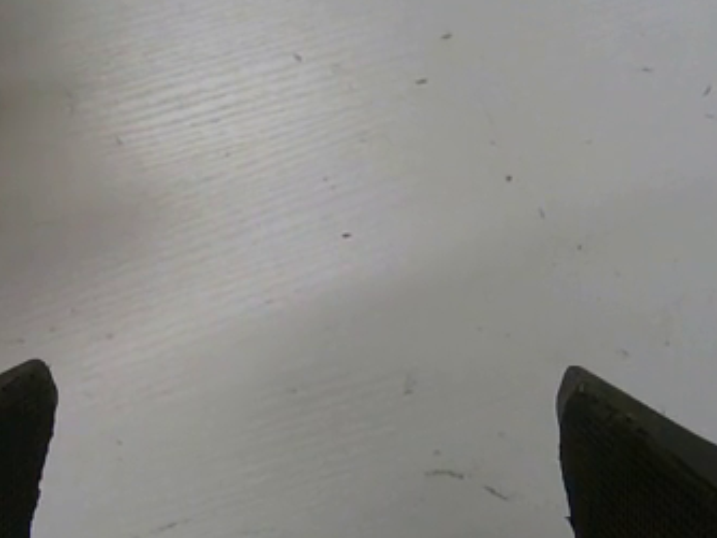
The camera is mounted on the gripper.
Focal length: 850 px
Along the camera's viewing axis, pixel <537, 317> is 13.7 in out.
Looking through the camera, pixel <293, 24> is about 13.9 in away.
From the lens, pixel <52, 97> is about 13.6 in away.
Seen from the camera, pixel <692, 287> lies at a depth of 13.8 in.
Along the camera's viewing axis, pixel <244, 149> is 13.7 in out.
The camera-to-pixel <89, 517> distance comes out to 13.3 in.
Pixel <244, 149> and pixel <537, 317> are 5.5 in apart.
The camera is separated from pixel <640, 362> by 13.7 in.
